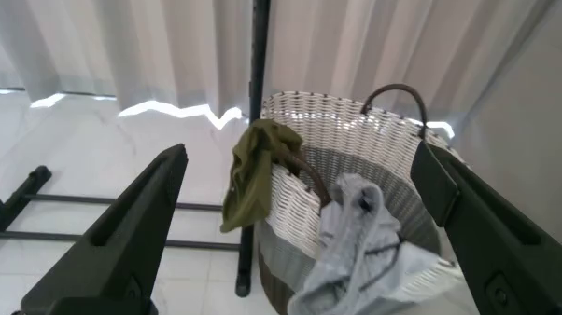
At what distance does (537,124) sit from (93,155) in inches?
60.29

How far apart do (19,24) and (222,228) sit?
4.225 feet

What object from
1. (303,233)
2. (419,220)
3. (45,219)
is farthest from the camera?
(45,219)

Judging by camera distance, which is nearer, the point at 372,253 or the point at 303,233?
the point at 372,253

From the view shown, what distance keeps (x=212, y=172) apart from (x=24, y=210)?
586 millimetres

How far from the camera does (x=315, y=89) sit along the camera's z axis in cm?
138.8

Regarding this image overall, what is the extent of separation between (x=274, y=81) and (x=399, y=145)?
813 mm

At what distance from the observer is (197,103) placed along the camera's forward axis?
141.9 centimetres

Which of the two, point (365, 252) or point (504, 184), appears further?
point (504, 184)

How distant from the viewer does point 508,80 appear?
108.3 centimetres

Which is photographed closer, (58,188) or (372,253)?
(372,253)

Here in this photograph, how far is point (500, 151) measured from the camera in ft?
3.469

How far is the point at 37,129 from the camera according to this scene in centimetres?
120.7

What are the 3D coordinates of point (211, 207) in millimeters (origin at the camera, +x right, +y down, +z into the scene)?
(-226, 162, 982)

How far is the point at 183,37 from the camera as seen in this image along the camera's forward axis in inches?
48.43

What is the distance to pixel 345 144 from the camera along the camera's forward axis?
0.769 metres

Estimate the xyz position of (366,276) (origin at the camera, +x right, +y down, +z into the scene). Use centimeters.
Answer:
(12.3, 17.2, 43.6)

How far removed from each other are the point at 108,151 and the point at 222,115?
492 millimetres

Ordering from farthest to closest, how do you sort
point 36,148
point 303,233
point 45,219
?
point 36,148
point 45,219
point 303,233

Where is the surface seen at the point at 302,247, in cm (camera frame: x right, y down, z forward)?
(3.9, 16.3, 54.8)

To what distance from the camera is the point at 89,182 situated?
1028mm

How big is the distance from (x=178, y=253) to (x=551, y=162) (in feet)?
3.680

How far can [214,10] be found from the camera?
1.119 m
